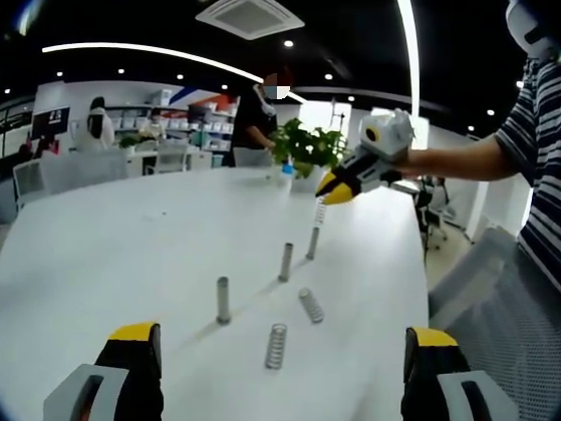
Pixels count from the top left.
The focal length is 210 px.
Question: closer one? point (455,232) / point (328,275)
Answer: Point (328,275)

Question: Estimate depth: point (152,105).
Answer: 3.57 meters

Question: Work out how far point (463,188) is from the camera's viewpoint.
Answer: 3.41 meters

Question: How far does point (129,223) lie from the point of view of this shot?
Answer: 0.40 meters

